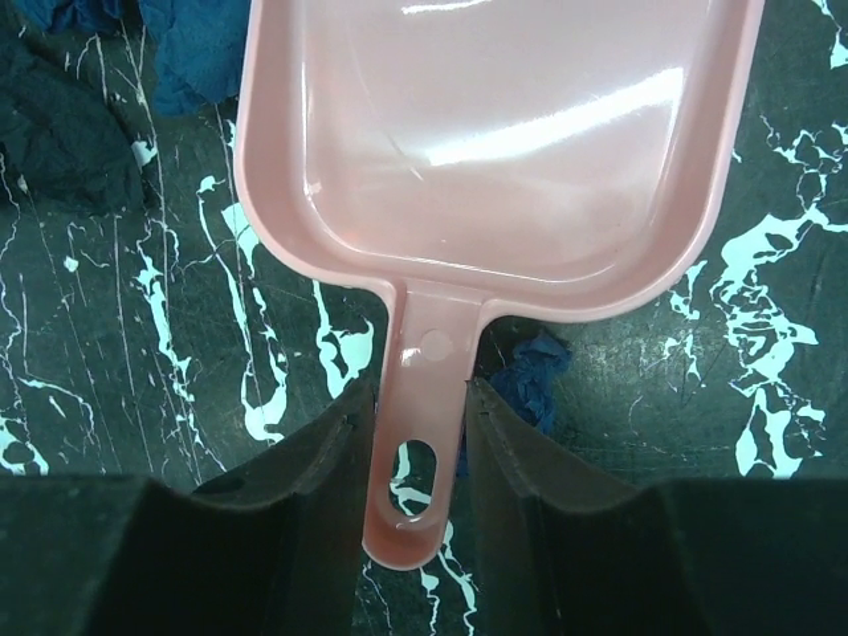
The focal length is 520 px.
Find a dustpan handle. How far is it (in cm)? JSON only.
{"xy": [433, 323], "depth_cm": 14.7}
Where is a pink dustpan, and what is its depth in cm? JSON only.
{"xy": [475, 162], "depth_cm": 16.7}
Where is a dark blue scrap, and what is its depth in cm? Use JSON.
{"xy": [522, 383], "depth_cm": 16.8}
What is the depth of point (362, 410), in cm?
11.7
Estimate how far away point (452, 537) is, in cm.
20.0
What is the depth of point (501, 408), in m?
0.118
